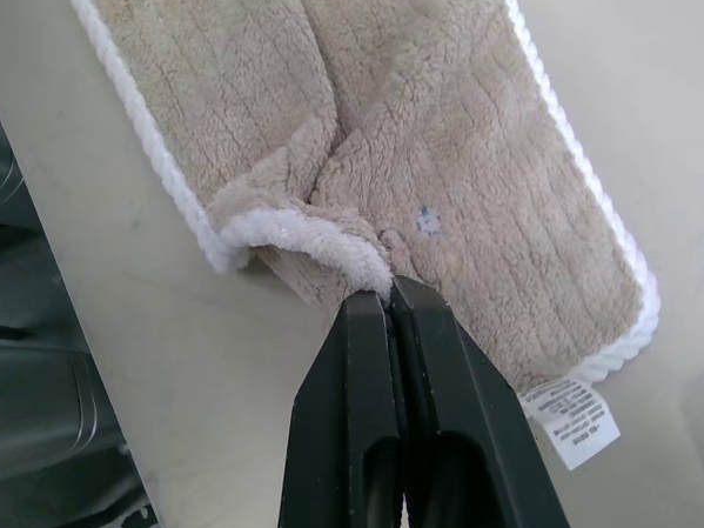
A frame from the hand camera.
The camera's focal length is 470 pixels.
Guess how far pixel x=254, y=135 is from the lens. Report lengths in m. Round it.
0.15 metres

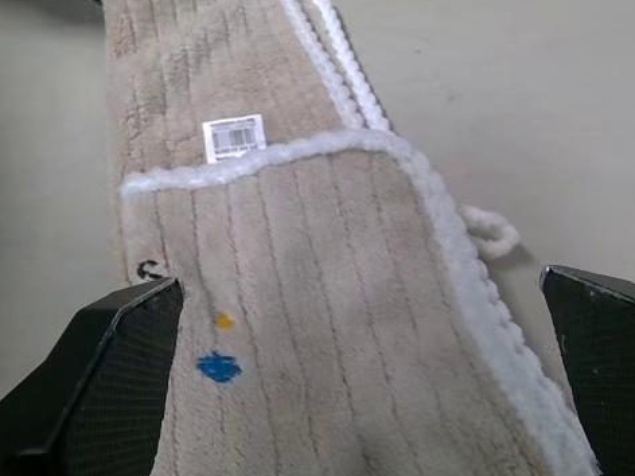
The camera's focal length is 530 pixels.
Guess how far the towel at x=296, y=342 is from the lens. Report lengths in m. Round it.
0.16 metres

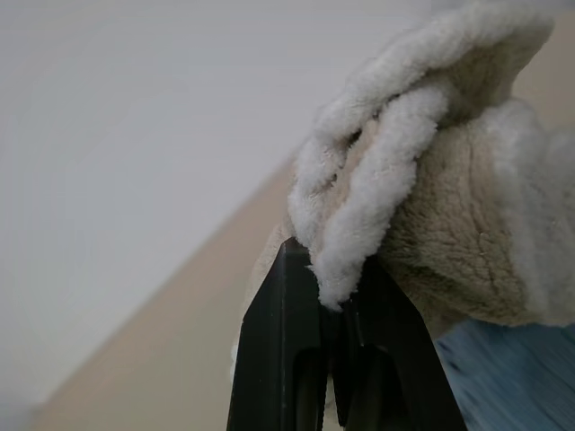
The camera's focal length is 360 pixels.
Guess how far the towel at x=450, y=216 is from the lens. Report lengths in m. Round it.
0.06 metres

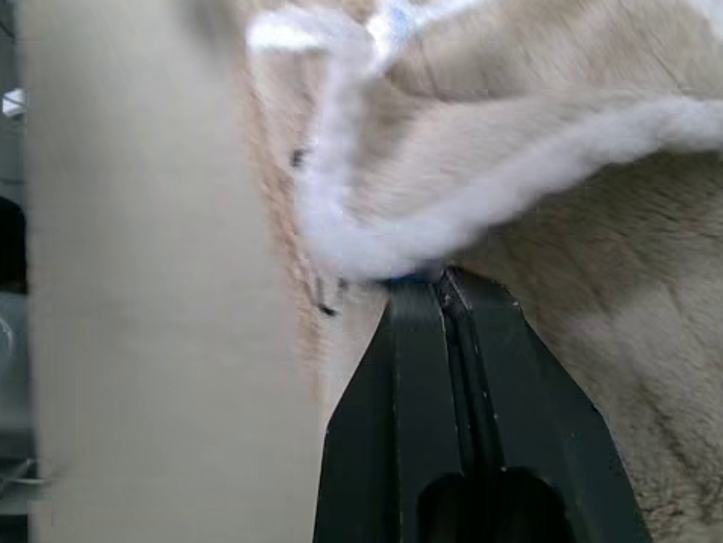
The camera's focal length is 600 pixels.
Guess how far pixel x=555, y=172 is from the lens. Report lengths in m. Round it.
0.08 metres

